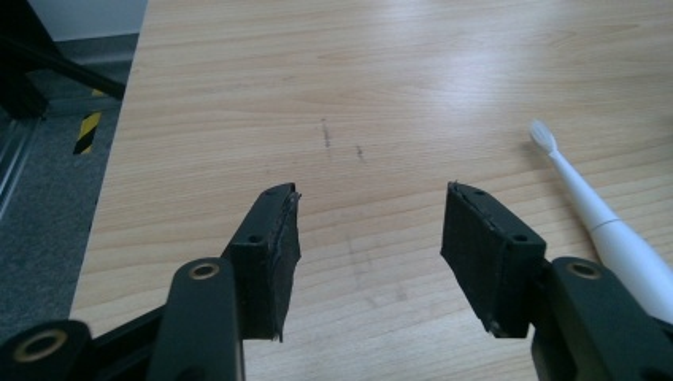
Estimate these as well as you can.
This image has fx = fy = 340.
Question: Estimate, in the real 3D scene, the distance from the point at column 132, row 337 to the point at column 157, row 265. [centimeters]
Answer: Around 13.5cm.

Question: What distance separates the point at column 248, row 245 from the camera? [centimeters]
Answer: Around 7.2cm.

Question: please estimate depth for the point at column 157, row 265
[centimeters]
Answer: Around 18.5cm.

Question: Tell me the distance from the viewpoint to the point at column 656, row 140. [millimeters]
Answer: Around 246mm.

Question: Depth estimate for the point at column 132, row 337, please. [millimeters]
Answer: Around 63mm.

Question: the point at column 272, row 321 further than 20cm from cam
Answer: No.

